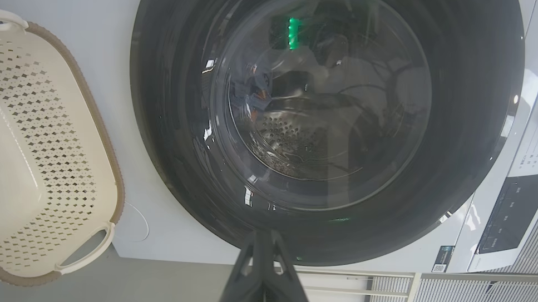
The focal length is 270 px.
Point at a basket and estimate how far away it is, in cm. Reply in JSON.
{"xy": [19, 182], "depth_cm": 40.9}
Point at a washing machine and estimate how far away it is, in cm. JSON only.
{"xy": [358, 122], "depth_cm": 37.4}
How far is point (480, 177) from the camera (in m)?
0.322
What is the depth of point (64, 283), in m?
0.474
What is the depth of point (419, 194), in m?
0.368
